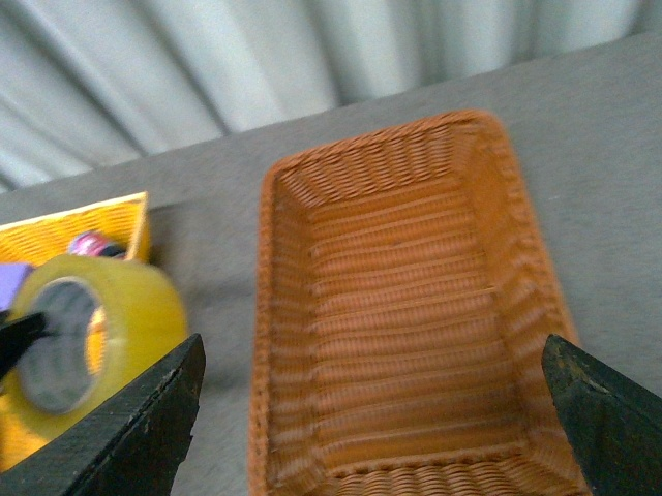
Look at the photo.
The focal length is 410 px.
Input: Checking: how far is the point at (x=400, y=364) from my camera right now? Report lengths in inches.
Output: about 14.2 in
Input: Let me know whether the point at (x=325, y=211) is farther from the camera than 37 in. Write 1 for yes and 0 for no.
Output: 0
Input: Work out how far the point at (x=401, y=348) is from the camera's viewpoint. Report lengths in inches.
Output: about 14.5 in
